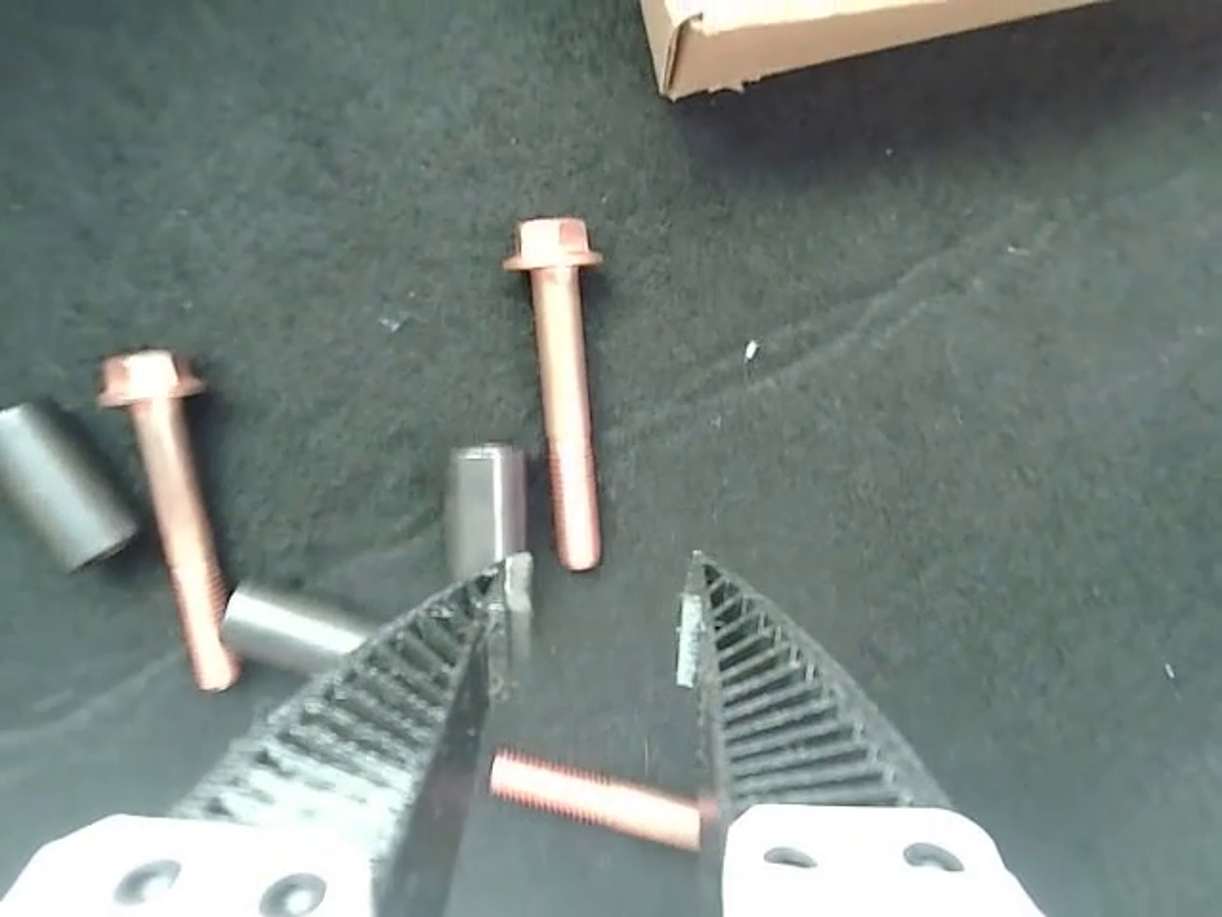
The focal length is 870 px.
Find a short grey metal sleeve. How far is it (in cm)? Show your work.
Location: (485, 491)
Edge pixels: (445, 511), (526, 511)
Apparent size = 526 - 445 = 81 px
Actual size ≈ 1.6 cm
Depth = focal length × actual size / apparent size = 870 × 1.6 / 81 = 17.2 cm
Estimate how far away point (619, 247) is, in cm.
18.3
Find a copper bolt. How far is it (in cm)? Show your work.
Location: (548, 247)
Edge pixels: (552, 507), (553, 218)
Apparent size = √((553 - 552)² + (507 - 218)²) = 289 px
Actual size ≈ 6.1 cm
Depth = focal length × actual size / apparent size = 870 × 6.1 / 289 = 18.4 cm
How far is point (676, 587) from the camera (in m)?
0.191
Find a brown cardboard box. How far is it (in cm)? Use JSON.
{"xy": [711, 46], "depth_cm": 15.5}
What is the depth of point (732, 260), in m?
0.183
